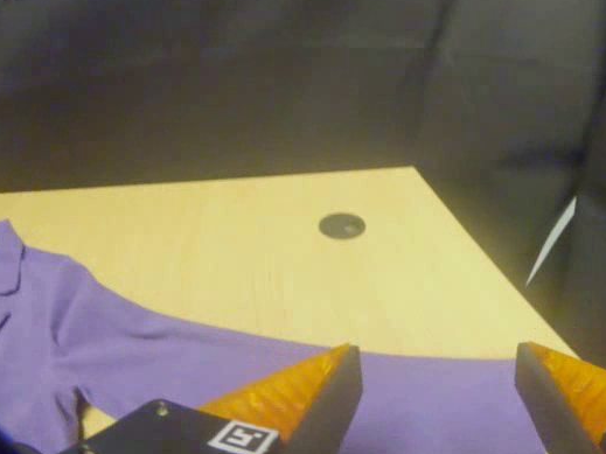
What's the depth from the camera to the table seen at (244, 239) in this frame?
Approximately 15 in.

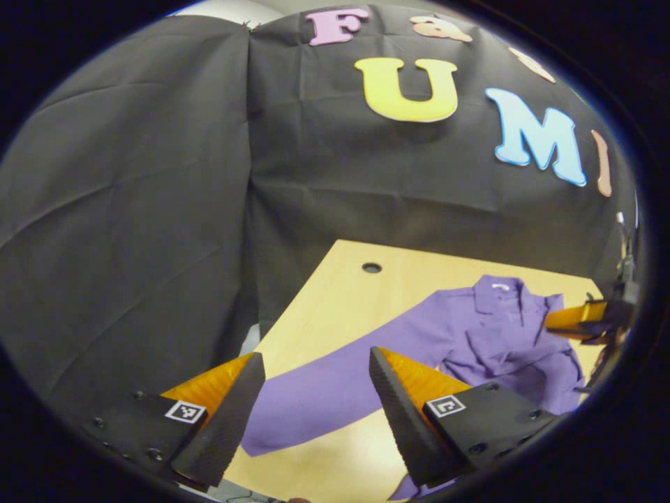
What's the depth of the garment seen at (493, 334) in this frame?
Approximately 12 in.

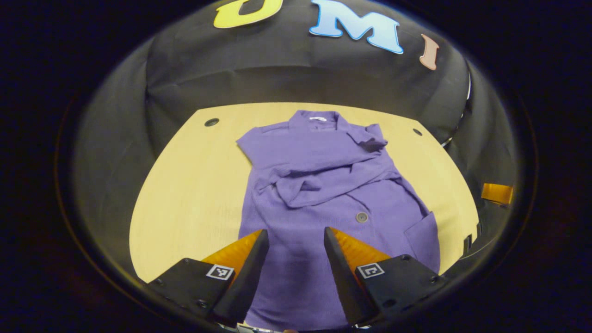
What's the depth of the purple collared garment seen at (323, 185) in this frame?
Approximately 11 in.

